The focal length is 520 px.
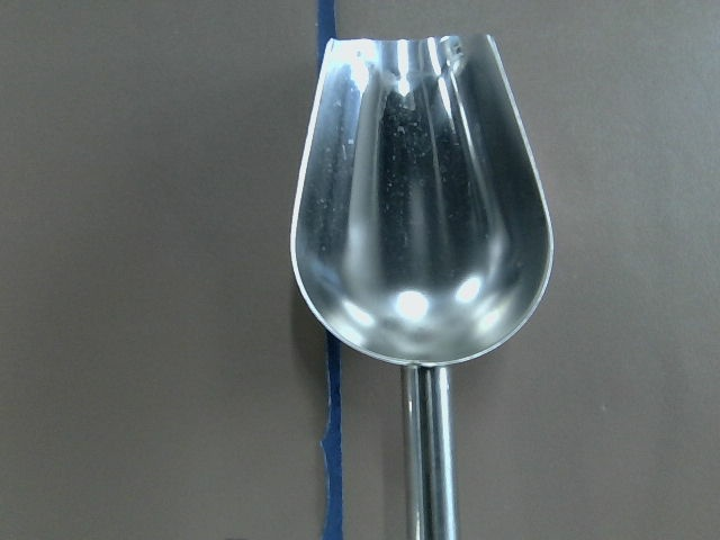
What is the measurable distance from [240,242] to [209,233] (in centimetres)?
1.5

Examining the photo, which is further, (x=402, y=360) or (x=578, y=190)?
(x=578, y=190)

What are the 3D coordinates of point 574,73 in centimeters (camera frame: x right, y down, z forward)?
(9.9, -9.0, 24.1)

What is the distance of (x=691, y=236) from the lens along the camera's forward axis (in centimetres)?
23.7

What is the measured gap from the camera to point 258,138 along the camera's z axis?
24.2 centimetres

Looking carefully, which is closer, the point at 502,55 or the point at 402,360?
the point at 402,360

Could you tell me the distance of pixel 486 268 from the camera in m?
0.225

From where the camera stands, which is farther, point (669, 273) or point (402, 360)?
point (669, 273)

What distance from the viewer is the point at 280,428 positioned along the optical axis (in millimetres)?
237

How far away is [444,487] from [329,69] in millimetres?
194

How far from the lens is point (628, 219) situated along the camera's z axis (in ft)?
0.780

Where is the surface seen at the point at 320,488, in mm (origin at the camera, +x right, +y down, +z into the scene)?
(-19, 100, 235)

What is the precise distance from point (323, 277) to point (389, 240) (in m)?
0.034

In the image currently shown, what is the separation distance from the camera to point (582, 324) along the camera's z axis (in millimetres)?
236

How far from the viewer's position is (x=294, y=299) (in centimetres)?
24.0

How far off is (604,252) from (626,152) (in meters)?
0.047

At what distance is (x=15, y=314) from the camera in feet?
0.791

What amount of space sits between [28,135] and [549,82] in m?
0.245

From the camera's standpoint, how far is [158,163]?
243 millimetres

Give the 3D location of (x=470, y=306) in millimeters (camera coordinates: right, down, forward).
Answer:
(47, 16, 221)

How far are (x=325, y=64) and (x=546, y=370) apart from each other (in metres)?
0.172
